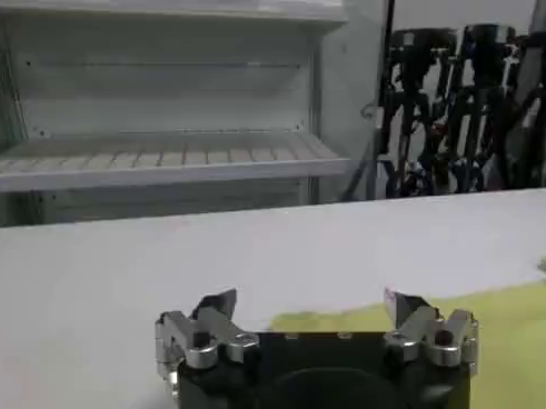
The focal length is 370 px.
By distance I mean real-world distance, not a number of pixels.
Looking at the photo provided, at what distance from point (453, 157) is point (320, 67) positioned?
0.517m

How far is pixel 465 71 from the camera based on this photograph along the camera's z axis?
1.163 metres

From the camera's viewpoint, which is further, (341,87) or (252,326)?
(341,87)

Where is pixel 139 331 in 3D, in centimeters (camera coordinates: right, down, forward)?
(-10.0, 9.5, 27.7)

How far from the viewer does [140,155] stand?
0.980m

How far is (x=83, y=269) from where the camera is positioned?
354 millimetres

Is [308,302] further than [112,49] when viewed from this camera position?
No

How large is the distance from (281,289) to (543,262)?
0.275m

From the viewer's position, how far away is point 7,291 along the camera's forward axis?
1.055ft

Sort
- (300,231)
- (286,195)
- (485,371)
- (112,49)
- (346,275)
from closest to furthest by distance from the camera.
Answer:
(485,371)
(346,275)
(300,231)
(112,49)
(286,195)

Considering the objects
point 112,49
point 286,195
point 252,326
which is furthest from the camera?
point 286,195

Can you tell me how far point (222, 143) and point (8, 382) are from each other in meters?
0.903

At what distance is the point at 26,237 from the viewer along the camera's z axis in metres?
0.410

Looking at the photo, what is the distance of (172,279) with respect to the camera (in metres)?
0.339

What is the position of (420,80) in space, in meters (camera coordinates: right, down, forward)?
(0.420, -0.352, 1.025)

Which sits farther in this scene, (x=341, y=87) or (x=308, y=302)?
(x=341, y=87)

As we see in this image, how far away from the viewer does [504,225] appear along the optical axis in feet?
1.471

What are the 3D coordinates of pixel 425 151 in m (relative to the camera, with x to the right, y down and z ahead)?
(0.430, -0.149, 1.017)

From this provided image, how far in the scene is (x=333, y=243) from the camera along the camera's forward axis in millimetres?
401

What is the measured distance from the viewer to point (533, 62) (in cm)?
124.1

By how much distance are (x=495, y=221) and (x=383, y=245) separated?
177 mm

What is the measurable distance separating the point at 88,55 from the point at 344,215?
0.978 m

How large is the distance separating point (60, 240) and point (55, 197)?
888 mm
